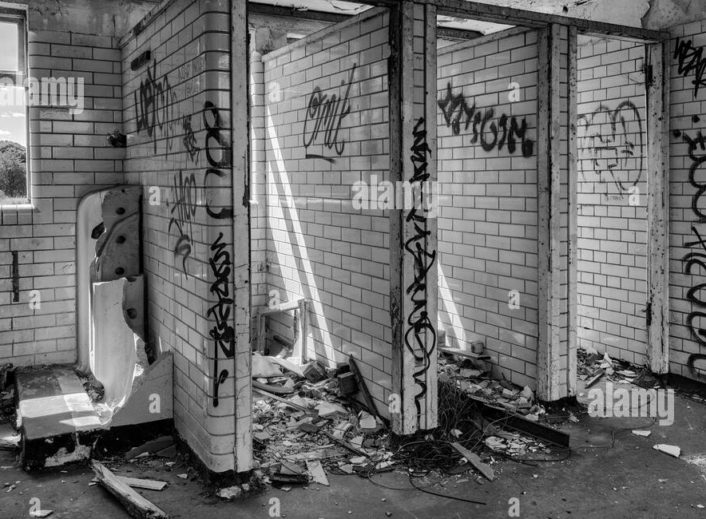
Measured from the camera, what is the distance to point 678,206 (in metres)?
5.52

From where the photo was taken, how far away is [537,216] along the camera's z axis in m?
5.03

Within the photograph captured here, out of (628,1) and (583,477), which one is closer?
(583,477)

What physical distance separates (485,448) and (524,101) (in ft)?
8.62

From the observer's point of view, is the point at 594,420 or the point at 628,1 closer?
the point at 594,420

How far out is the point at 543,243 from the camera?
4.97 metres

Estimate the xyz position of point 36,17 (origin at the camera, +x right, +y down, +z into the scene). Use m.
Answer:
(-2.63, -2.02, 5.64)

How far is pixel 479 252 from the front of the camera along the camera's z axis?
5.77 m

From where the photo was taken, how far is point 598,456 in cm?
433

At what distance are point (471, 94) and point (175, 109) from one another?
262 cm

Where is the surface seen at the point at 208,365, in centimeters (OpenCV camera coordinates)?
(-82, 60, 389)

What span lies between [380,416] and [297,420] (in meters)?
0.62

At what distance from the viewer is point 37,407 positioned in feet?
15.9

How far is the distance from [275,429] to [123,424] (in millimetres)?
1003

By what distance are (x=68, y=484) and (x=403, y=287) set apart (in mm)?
2345

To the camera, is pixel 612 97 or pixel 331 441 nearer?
pixel 331 441

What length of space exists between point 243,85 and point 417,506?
2.56m

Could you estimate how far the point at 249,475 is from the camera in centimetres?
397

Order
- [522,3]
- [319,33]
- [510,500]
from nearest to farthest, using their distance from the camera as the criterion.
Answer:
[510,500], [319,33], [522,3]

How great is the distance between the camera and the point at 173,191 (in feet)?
14.6

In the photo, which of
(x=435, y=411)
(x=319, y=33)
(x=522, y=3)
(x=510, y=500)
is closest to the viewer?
(x=510, y=500)

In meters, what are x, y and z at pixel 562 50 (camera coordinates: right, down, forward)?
(1.58, -1.57, 4.86)

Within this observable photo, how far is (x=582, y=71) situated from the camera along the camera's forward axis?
6.30 m
